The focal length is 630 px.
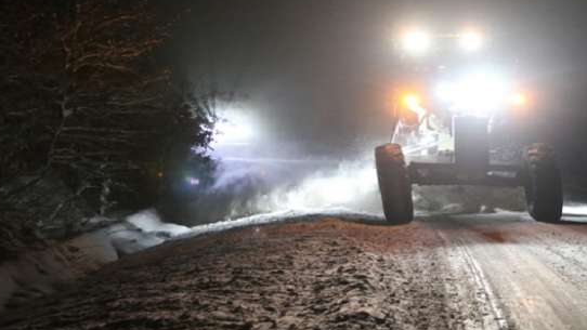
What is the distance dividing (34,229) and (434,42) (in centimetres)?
870

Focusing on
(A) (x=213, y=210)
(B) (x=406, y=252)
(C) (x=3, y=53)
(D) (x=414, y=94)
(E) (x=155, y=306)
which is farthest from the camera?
(A) (x=213, y=210)

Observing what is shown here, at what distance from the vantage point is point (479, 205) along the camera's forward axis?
17.9m

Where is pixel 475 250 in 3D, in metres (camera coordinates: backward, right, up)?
(-8.81, 2.58, -1.21)

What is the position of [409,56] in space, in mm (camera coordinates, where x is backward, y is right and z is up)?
(-13693, 2581, 2399)

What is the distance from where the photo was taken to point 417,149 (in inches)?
666

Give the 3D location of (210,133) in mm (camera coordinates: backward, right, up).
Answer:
(-23718, -3069, 1182)

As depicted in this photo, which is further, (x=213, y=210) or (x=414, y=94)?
(x=213, y=210)

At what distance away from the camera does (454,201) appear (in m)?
19.0

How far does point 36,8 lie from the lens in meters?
12.3

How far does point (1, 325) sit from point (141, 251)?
6.96 metres

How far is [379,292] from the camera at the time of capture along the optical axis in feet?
20.5

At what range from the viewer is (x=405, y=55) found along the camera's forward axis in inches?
539

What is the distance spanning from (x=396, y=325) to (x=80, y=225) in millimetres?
11005

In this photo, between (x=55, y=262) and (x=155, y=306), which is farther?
(x=55, y=262)

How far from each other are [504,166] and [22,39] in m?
9.72

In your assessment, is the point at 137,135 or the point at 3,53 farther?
the point at 137,135

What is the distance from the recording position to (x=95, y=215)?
675 inches

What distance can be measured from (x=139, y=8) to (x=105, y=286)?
7879 millimetres

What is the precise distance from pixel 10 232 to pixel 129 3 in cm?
602

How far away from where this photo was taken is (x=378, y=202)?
20.8 metres

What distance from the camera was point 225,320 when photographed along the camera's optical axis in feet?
18.0

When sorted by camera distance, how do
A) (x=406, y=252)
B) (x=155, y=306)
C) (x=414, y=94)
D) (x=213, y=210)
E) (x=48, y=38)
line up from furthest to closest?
1. (x=213, y=210)
2. (x=414, y=94)
3. (x=48, y=38)
4. (x=406, y=252)
5. (x=155, y=306)
